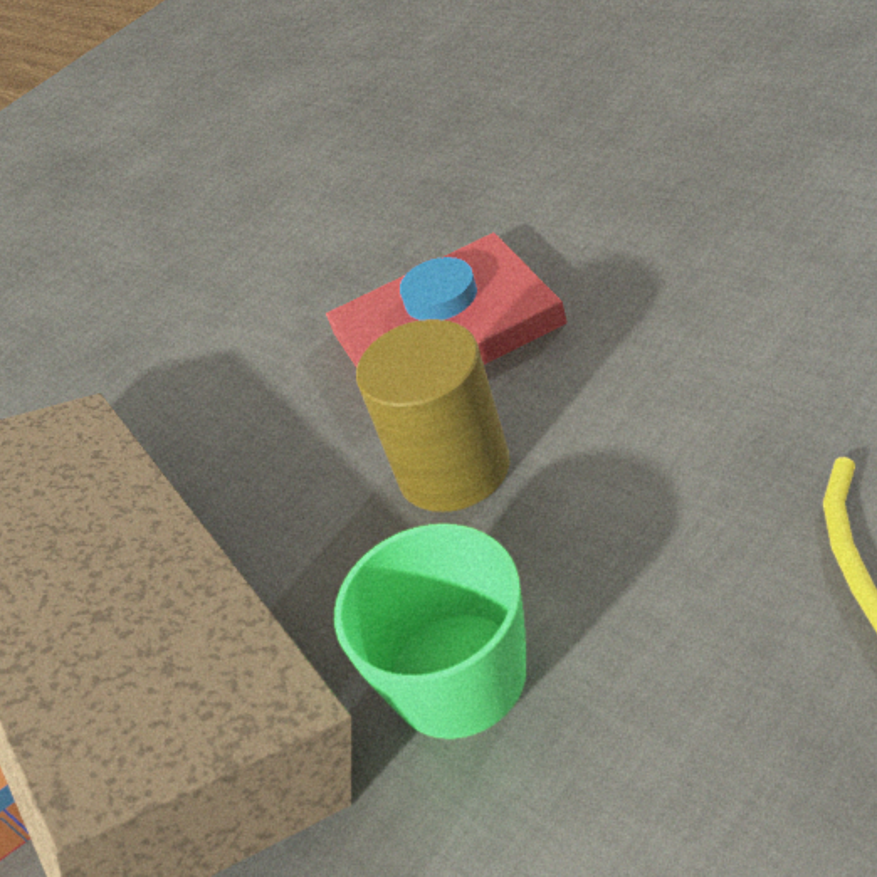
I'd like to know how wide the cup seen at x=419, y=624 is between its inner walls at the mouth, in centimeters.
~5 cm

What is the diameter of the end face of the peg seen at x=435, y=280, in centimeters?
~3 cm

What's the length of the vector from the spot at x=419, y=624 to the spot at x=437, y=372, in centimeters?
~7 cm

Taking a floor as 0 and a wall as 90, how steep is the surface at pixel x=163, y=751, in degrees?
~20 deg

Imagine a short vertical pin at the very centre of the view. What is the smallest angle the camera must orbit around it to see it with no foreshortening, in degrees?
~44 deg

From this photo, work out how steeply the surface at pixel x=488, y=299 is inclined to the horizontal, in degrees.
~0 deg

